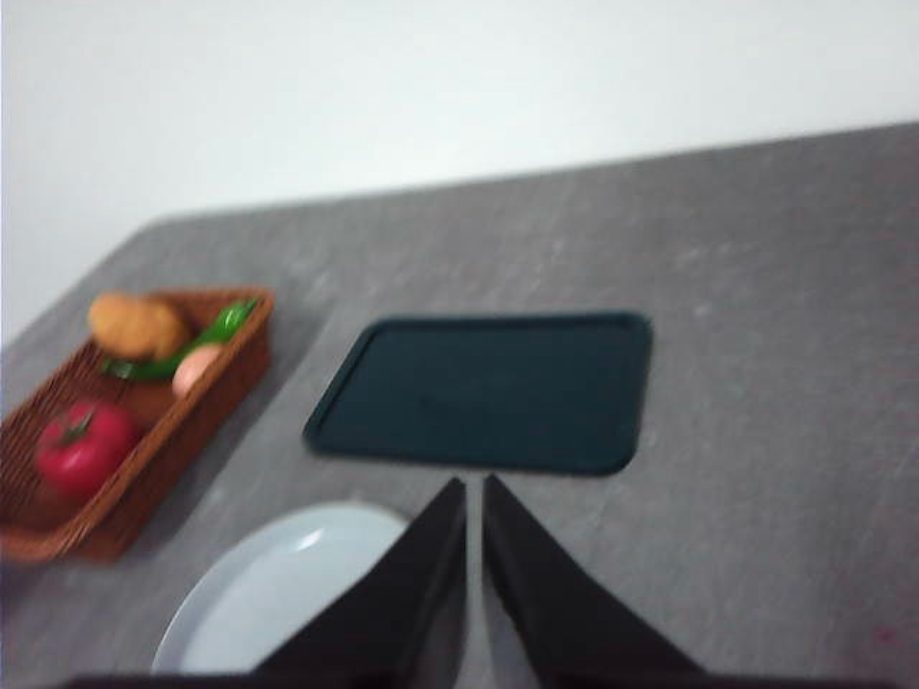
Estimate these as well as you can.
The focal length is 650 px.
Say the robot moves its gripper 0.2 m forward in the direction it's pointing. Would the fingertips end up short of where they'd be level with the white plate seen at (302, 560)? Answer: yes
From the viewpoint of the camera, is the white plate seen at (302, 560) to the right or left of the tray seen at (55, 537)? Answer: right
Does 0.5 m of forward motion undershoot the tray seen at (55, 537), in terms of where the gripper's fingertips end up? Answer: no
